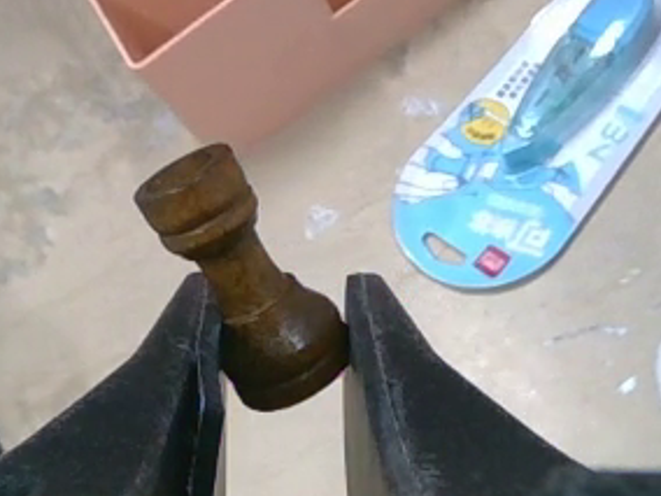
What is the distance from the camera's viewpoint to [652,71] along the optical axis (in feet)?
1.394

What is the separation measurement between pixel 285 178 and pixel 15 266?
15.0 centimetres

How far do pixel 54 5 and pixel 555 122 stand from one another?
317 millimetres

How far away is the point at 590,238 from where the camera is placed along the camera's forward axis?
1.340 feet

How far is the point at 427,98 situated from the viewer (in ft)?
1.516

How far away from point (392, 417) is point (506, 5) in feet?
1.327

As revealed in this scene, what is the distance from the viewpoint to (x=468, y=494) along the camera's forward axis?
7.3cm

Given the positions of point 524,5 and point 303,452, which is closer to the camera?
point 303,452

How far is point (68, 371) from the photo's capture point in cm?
47.3

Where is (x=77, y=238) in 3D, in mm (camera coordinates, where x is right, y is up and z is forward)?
(-127, 5, 504)

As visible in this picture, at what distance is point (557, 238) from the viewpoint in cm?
41.0

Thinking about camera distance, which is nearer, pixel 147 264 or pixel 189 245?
pixel 189 245

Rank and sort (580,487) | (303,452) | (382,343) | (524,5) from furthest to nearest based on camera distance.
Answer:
1. (524,5)
2. (303,452)
3. (382,343)
4. (580,487)

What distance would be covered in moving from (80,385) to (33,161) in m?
0.137

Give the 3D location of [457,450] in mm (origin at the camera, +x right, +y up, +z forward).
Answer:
(10, -16, 84)

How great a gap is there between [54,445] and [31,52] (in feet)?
1.730

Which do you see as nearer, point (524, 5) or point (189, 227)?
point (189, 227)

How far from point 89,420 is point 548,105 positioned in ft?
1.169

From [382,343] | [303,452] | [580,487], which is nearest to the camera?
[580,487]

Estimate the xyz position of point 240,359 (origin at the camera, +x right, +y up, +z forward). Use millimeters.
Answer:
(-11, -13, 123)

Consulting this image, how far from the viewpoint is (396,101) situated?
0.468m

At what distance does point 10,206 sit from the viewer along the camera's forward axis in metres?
0.530

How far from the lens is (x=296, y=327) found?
12.3cm
